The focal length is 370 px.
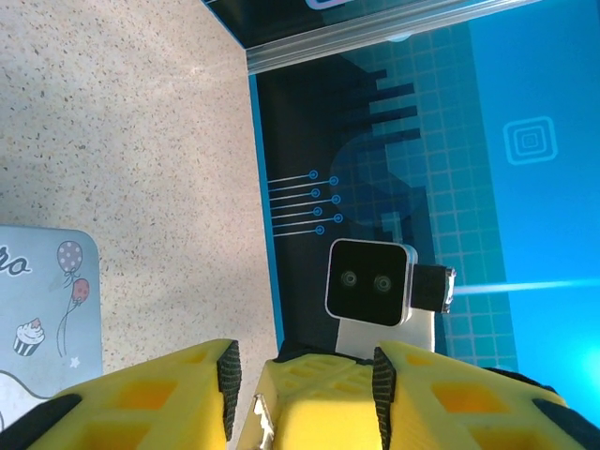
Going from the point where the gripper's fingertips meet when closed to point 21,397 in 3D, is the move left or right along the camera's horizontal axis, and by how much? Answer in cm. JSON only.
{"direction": "left", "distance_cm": 12.6}

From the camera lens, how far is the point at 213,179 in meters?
0.514

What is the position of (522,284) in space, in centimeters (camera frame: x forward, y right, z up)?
(62.0, 38.1, -10.3)

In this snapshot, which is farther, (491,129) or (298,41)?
(298,41)

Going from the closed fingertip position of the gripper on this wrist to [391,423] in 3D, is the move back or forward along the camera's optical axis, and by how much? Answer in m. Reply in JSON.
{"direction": "back", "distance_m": 0.017}

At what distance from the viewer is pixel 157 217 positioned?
387mm

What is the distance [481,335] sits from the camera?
2.090 ft

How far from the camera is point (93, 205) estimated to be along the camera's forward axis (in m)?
0.307

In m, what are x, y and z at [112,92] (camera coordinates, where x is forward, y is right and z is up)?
(0.346, -0.179, 0.126)

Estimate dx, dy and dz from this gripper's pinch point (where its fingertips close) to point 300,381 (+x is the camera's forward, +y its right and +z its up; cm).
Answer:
(3.0, -0.1, -1.9)

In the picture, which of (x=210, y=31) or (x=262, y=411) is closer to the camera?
(x=262, y=411)

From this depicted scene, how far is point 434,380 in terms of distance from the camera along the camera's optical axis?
6.9 cm

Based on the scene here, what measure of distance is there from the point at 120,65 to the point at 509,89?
24.27 inches

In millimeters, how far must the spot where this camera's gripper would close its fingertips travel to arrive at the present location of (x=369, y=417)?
36

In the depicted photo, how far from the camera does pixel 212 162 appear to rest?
1.709ft

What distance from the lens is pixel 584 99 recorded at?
0.600 meters

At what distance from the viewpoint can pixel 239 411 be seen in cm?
50.0

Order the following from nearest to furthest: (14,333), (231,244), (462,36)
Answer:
(14,333), (231,244), (462,36)

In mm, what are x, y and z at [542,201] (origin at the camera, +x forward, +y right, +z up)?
(614, 412, 40)

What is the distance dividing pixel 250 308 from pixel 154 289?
23.4 cm

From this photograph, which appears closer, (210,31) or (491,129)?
(210,31)

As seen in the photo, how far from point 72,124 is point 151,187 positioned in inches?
4.00

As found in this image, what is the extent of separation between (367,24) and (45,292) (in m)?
0.697

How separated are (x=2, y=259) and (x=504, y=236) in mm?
677

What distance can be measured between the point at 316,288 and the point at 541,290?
1.287 feet

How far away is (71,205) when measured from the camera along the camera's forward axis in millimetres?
287

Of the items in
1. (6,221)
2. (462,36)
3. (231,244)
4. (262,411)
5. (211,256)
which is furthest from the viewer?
(462,36)
